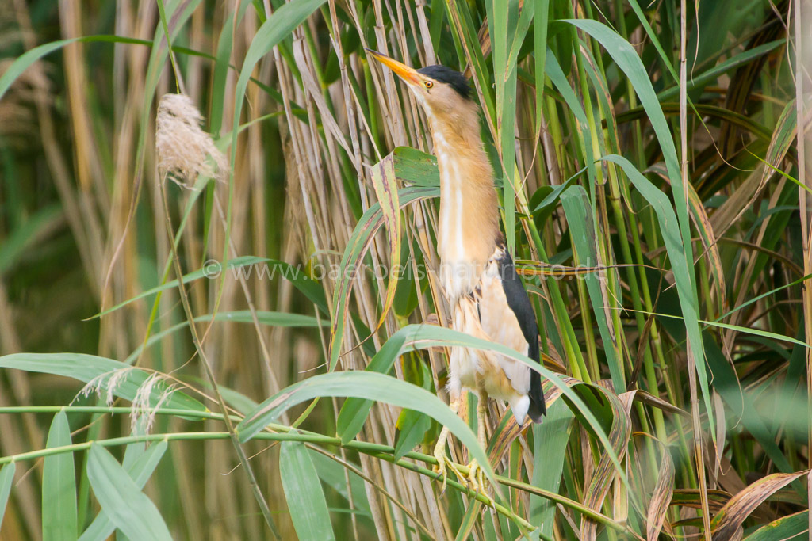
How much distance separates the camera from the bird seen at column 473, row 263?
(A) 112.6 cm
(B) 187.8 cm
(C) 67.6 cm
C
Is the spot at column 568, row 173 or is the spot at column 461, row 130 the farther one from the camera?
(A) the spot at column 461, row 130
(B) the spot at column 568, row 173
B
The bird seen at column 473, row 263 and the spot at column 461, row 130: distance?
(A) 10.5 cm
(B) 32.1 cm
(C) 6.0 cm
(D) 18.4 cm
A
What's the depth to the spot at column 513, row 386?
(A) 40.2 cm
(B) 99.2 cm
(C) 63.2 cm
C
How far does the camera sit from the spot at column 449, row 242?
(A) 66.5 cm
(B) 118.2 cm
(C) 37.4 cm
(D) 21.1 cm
A
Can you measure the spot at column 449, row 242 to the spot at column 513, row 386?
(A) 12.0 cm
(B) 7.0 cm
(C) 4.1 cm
A
